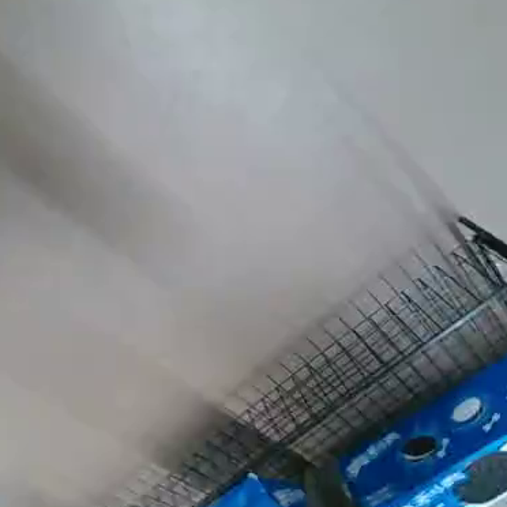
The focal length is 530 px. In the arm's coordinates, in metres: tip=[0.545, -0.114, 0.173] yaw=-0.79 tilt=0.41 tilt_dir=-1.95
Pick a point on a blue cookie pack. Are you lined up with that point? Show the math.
Blue cookie pack: at (503, 429)
Where the gripper would land: (117, 250)
Error right in the image ≈ 0.236 m
Error up in the image ≈ -0.121 m
Image right, in the arm's axes = (cos(yaw), sin(yaw)) = (cos(-0.79), sin(-0.79)) = (0.704, -0.710)
Image up, in the arm's axes = (-sin(yaw), cos(yaw)) = (0.710, 0.704)
Move = error right · image right + error up · image up = 0.236 · (0.704, -0.710) + (-0.121) · (0.710, 0.704) = (0.080, -0.253) m
Goal = tip + move = (0.545, -0.114) + (0.080, -0.253) = (0.625, -0.367) m
Distance to move = √(0.080² + (-0.253)²) = 0.265 m
Lined up (within 0.02 m)? 0.265 ≥ 0.02, so no
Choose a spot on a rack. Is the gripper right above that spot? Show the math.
Rack: at (440, 314)
Where the gripper would land: (117, 250)
Error right in the image ≈ 0.215 m
Error up in the image ≈ -0.065 m
Image right, in the arm's axes = (cos(yaw), sin(yaw)) = (cos(-0.79), sin(-0.79)) = (0.704, -0.710)
Image up, in the arm's axes = (-sin(yaw), cos(yaw)) = (0.710, 0.704)
Move = error right · image right + error up · image up = 0.215 · (0.704, -0.710) + (-0.065) · (0.710, 0.704) = (0.105, -0.198) m
Goal = tip + move = (0.545, -0.114) + (0.105, -0.198) = (0.650, -0.312) m
Distance to move = √(0.105² + (-0.198)²) = 0.224 m
Lined up (within 0.02 m)? 0.224 ≥ 0.02, so no
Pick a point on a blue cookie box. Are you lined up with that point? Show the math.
Blue cookie box: at (483, 410)
Where the gripper would land: (117, 250)
Error right in the image ≈ 0.235 m
Error up in the image ≈ -0.121 m
Image right, in the arm's axes = (cos(yaw), sin(yaw)) = (cos(-0.79), sin(-0.79)) = (0.704, -0.710)
Image up, in the arm's axes = (-sin(yaw), cos(yaw)) = (0.710, 0.704)
Move = error right · image right + error up · image up = 0.235 · (0.704, -0.710) + (-0.121) · (0.710, 0.704) = (0.080, -0.252) m
Goal = tip + move = (0.545, -0.114) + (0.080, -0.252) = (0.625, -0.366) m
Distance to move = √(0.080² + (-0.252)²) = 0.264 m
Lined up (within 0.02 m)? 0.264 ≥ 0.02, so no
